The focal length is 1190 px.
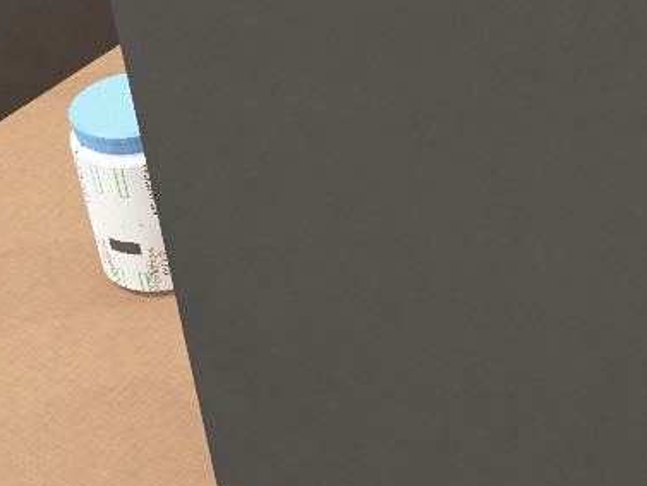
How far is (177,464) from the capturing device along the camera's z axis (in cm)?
65.5

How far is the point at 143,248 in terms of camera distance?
738mm

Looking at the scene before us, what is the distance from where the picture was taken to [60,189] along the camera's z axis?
2.834ft

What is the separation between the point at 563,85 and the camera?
0.295m

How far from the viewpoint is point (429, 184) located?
1.086 feet

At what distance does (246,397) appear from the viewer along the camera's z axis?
0.420 meters

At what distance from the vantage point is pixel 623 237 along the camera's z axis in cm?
31.7

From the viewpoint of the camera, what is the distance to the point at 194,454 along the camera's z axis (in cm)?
66.0
